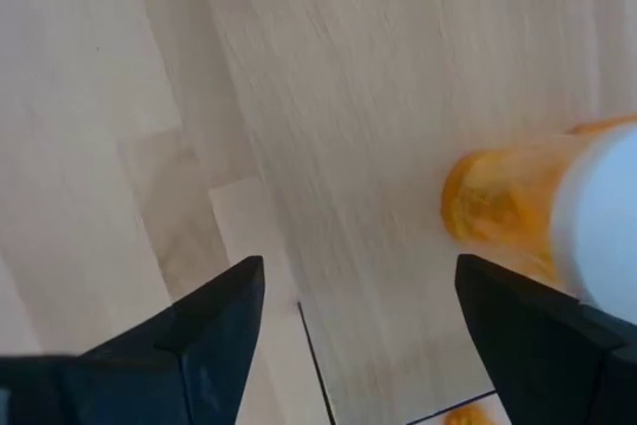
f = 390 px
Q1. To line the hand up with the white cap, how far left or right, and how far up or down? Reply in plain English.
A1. For the TCP to aim directly at the white cap, the required in-plane correction is 5.4 centimeters to the right and 2.9 centimeters up.

